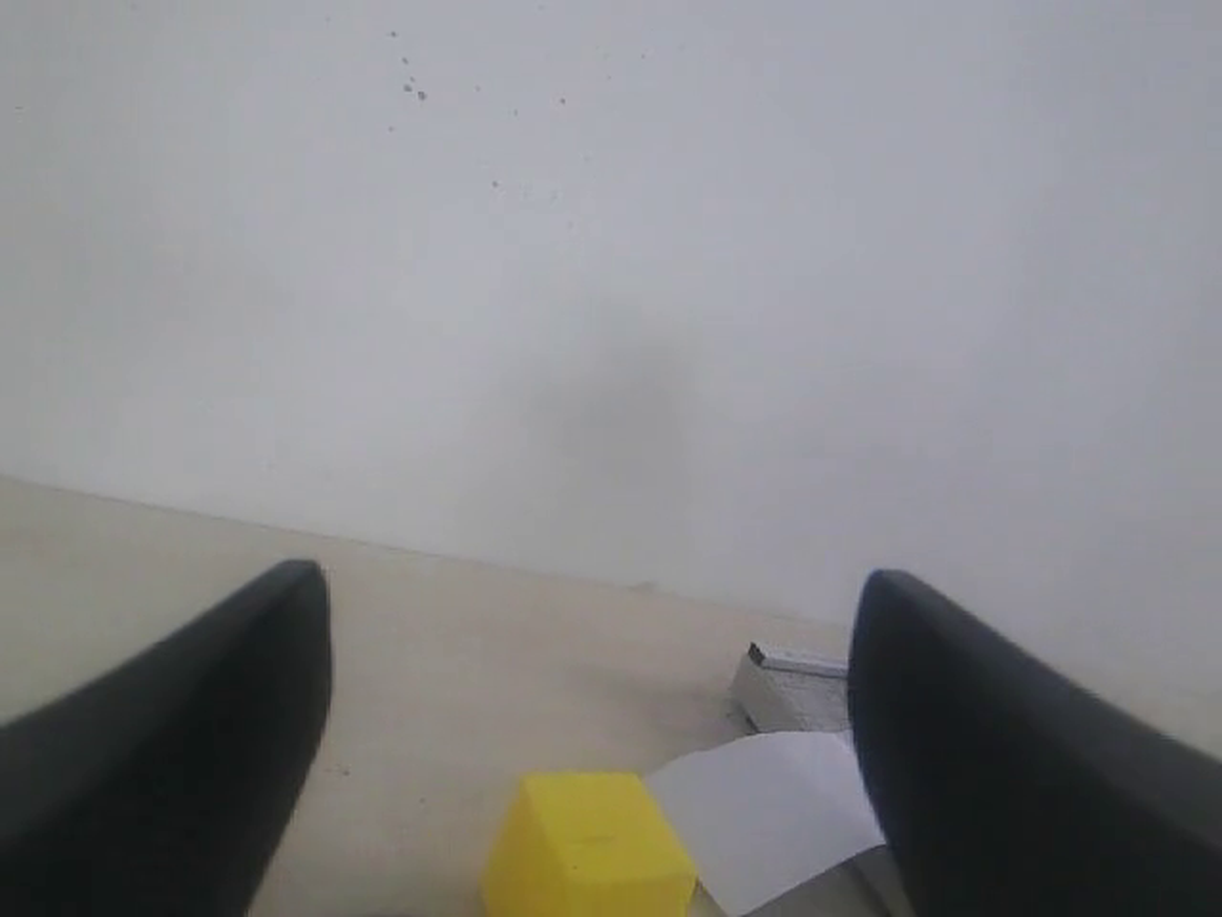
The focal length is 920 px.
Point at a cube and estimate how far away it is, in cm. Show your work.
Position in the image: (587, 849)
Opposite edges: (497, 845), (680, 845)
Size in pixels = 680 - 497 = 183 px
True size ≈ 7.9 cm
Depth = focal length * true size / size in pixels = 920 * 7.9 / 183 = 39.7 cm
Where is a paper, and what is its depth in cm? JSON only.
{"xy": [770, 810], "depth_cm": 50.0}
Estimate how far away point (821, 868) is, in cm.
46.7
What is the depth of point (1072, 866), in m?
0.072
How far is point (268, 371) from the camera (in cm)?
63.0
